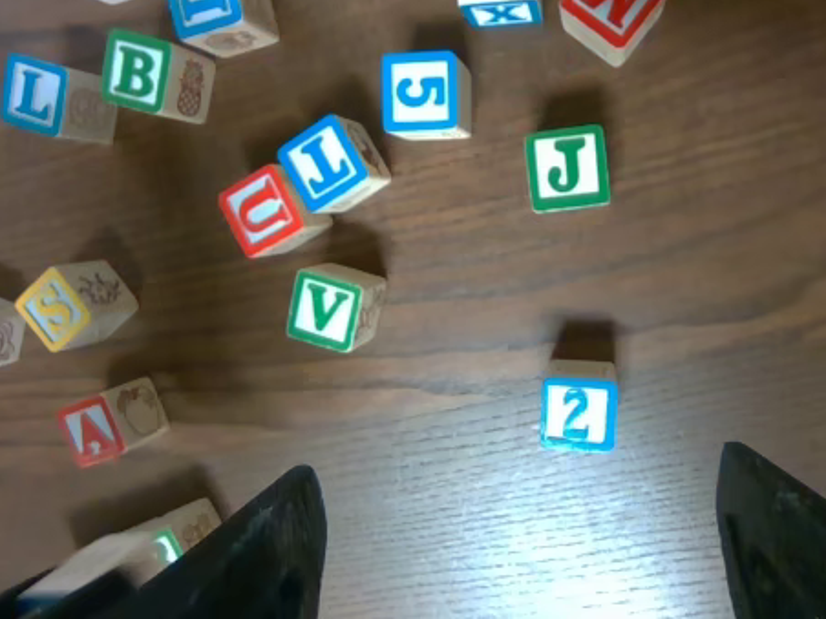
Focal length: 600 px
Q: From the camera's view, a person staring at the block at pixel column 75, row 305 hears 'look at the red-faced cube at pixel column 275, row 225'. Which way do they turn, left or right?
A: Right.
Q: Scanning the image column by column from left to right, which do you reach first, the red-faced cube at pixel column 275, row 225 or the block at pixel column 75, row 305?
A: The block.
